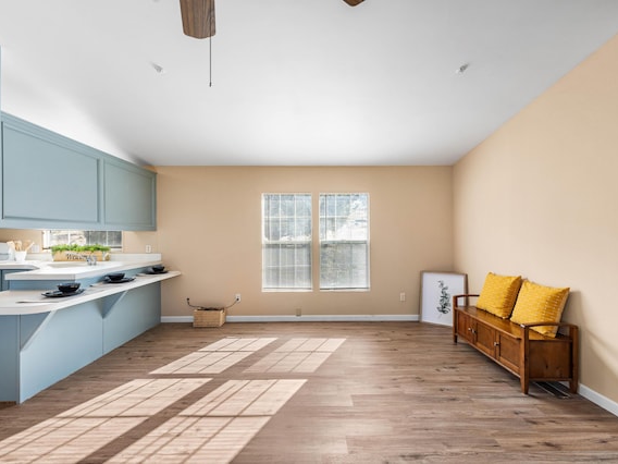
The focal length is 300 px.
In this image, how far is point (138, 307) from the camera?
4271mm

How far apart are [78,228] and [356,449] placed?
11.5ft

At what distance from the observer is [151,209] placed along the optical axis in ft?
15.7

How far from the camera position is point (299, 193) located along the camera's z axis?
4927mm

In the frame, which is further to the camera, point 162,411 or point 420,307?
point 420,307

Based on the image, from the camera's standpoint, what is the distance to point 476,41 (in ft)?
7.72

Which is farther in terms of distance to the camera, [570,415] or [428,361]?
[428,361]

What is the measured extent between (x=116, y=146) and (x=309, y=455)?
4.28 m

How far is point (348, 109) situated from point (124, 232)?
152 inches

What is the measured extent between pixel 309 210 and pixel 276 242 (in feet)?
2.43

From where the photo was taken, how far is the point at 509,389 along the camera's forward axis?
2668mm

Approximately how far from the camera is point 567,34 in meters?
2.25

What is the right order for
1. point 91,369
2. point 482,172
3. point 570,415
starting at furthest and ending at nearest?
point 482,172
point 91,369
point 570,415

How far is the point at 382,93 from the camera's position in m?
3.00

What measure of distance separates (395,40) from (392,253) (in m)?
3.22

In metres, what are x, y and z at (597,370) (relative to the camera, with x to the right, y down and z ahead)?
(2.29, 1.10, 2.39)

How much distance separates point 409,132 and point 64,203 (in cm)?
396

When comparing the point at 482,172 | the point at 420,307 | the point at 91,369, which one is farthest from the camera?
the point at 420,307

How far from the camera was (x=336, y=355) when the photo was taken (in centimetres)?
348

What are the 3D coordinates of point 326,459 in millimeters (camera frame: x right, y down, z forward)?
(111, 1398, 1870)

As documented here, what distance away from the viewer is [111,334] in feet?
12.0

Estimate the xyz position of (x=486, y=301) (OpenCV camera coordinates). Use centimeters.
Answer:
(208, 81, 354)

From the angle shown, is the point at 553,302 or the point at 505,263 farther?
the point at 505,263
